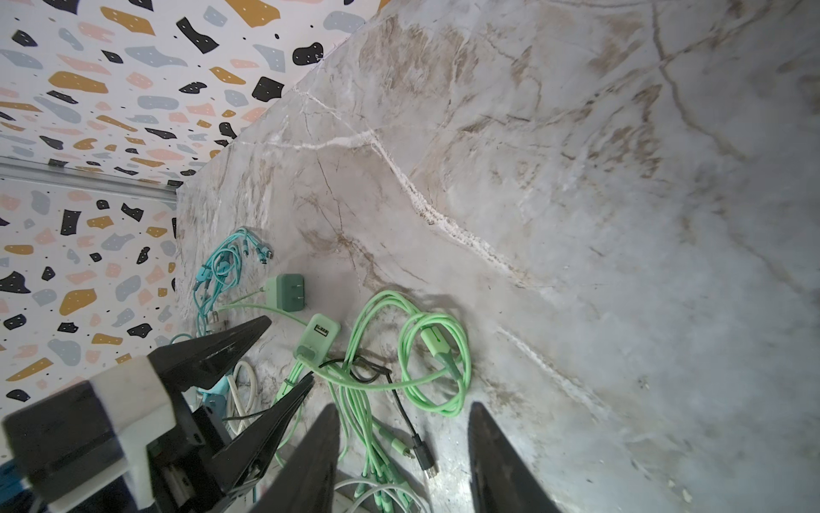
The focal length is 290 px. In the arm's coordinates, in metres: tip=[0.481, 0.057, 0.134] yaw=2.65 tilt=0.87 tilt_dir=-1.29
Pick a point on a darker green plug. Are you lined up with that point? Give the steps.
Darker green plug: pixel (288, 290)
Where the gripper would land, going straight down: (520, 359)
Gap right in the picture ≈ -0.247 m
Gap up in the picture ≈ 0.039 m
Picture right, in the arm's axes = (cos(yaw), sin(yaw)) = (cos(2.65), sin(2.65)) = (-0.882, 0.472)
Picture up, in the arm's axes = (-sin(yaw), cos(yaw)) = (-0.472, -0.882)
Move = gap right × picture right + gap up × picture up = -0.247 × (-0.882, 0.472) + 0.039 × (-0.472, -0.882) = (0.199, -0.151) m
Goal = tip + move = (0.481, 0.057) + (0.199, -0.151) = (0.680, -0.094) m
Distance to move = √(0.199² + (-0.151)²) = 0.250 m
Lined up (within 0.02 m)? 0.250 ≥ 0.02, so no
